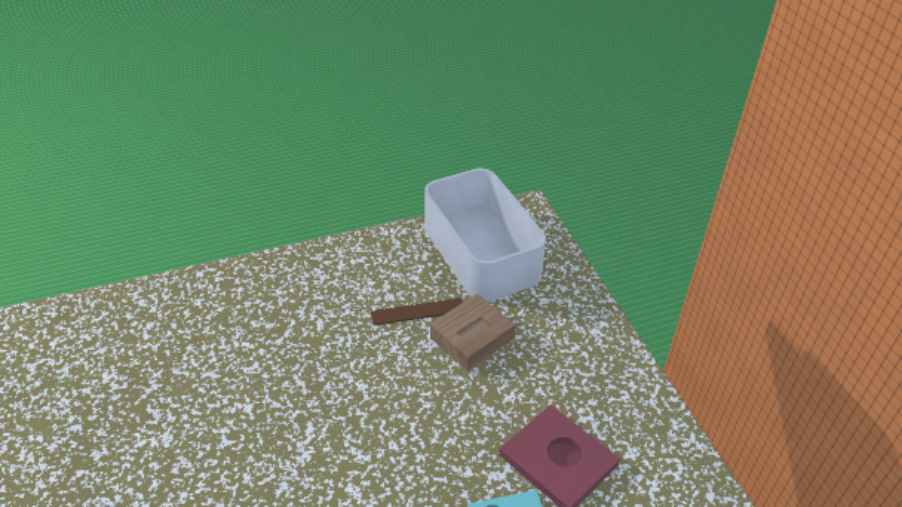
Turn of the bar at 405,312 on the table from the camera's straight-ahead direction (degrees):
77°
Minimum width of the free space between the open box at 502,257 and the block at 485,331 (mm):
12 mm
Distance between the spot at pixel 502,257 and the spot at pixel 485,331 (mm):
149 mm
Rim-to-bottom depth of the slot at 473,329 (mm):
3 mm
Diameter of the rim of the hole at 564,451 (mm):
35 mm
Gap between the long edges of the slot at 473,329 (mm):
17 mm
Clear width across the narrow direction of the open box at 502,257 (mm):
92 mm
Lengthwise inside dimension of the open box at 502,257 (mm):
160 mm
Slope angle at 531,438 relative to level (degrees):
0°
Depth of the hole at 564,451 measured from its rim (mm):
11 mm
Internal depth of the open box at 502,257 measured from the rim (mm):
62 mm
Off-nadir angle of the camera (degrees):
47°
